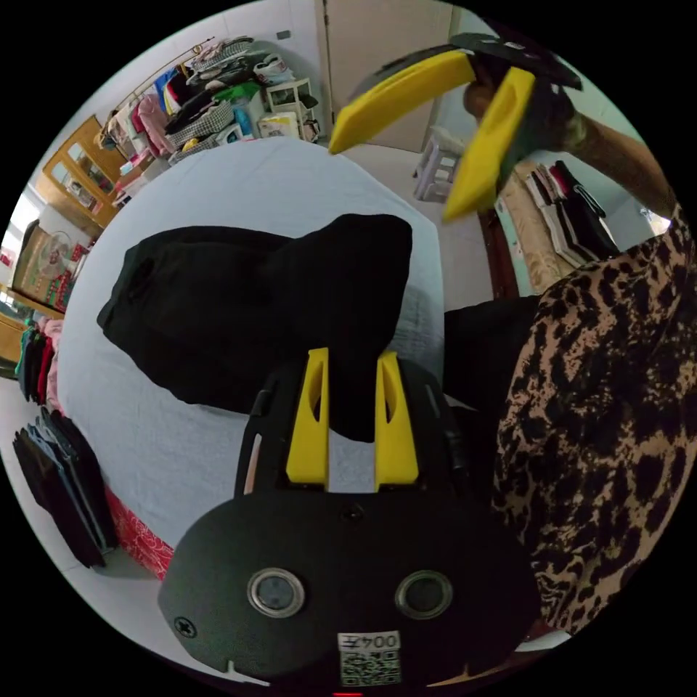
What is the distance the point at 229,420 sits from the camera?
17.6cm

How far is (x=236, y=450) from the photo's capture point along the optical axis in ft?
0.56

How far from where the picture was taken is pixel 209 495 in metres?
0.16

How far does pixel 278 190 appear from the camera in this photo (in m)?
0.23

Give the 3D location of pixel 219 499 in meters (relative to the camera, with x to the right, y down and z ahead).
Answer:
(-0.144, 0.157, 0.158)

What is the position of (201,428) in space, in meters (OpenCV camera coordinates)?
(-0.159, 0.077, 0.172)

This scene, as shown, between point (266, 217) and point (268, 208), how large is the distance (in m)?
0.02

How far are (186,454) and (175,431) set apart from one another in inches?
1.16

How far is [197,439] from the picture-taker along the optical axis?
169mm

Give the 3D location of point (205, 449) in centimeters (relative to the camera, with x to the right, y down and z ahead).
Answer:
(-15.5, 10.0, 16.8)

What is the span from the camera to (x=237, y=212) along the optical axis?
0.724 ft

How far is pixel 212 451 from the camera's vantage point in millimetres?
169

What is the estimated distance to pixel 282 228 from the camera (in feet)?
0.73

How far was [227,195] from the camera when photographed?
22.9 centimetres
